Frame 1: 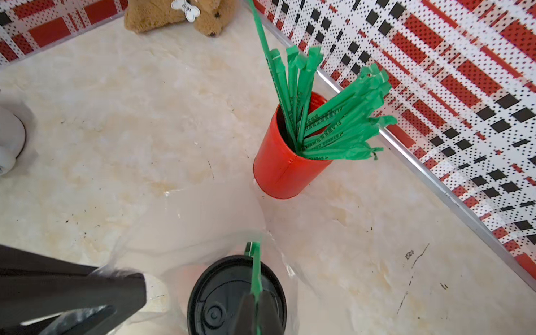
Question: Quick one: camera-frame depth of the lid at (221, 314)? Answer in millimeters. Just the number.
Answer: 197

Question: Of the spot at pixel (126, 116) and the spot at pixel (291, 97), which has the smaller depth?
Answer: spot at pixel (291, 97)

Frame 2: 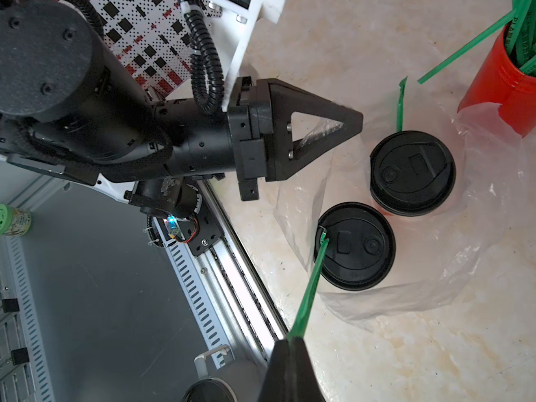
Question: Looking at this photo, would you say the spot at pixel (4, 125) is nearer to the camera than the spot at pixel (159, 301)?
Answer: Yep

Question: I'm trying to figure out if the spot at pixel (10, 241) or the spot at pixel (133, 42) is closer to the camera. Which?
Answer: spot at pixel (133, 42)

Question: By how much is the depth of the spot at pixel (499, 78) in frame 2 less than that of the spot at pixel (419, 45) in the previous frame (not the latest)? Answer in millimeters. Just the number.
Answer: 135

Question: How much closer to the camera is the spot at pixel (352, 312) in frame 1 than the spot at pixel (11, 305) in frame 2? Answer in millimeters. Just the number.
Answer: 244

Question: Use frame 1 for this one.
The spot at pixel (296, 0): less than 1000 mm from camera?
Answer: Yep

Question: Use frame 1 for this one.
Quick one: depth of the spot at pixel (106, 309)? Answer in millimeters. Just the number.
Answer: 122

